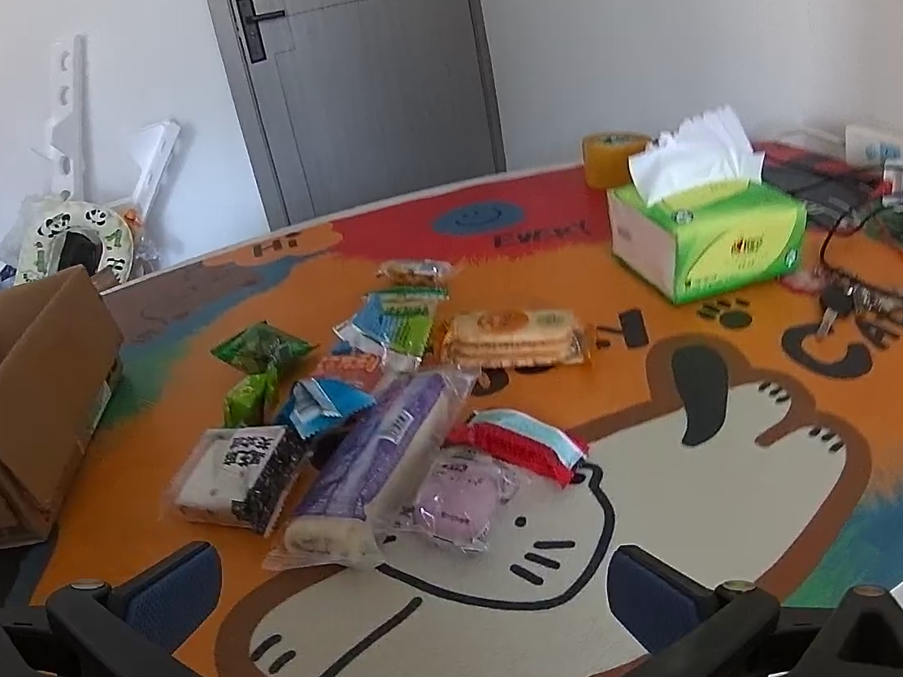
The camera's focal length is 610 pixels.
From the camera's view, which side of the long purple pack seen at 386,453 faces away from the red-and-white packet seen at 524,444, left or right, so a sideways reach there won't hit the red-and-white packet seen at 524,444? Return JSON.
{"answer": "left"}
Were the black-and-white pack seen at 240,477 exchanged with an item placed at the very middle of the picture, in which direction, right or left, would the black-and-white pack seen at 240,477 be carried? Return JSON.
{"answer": "right"}
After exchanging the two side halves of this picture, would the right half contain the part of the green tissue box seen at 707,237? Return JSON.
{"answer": "no"}
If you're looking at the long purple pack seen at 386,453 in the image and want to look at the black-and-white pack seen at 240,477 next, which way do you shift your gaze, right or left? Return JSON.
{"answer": "left"}
